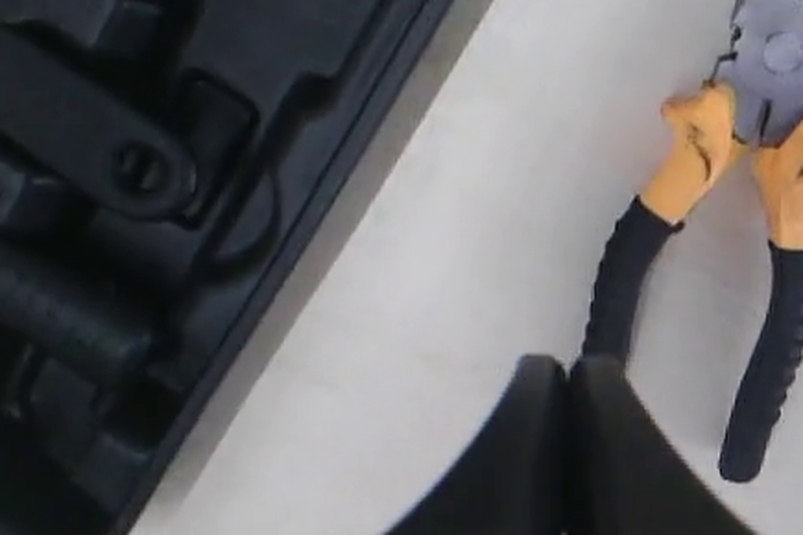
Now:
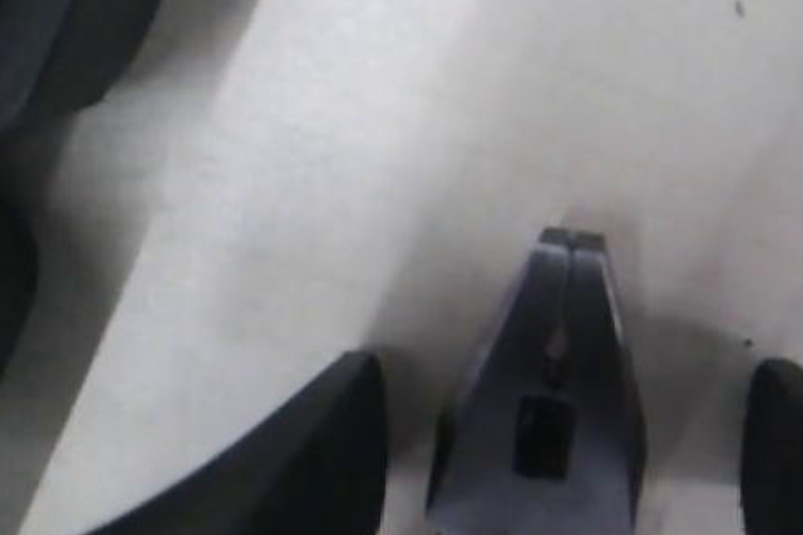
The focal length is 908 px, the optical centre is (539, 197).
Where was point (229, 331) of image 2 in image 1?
out of view
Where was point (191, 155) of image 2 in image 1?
out of view
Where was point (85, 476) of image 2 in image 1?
[508, 17]
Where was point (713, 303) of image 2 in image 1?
out of view
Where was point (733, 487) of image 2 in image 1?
out of view
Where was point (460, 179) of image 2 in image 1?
out of view
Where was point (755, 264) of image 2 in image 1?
out of view
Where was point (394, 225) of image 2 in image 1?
out of view
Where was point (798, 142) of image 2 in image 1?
out of view
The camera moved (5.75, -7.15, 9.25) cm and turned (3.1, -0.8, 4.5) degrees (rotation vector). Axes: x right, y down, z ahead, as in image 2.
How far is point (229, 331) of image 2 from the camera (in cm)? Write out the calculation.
Same point in image 1: out of view, so can't triangulate
Depth ≈ 12.6 cm
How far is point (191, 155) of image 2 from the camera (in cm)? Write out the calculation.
Same point in image 1: out of view, so can't triangulate
Depth ≈ 12.1 cm
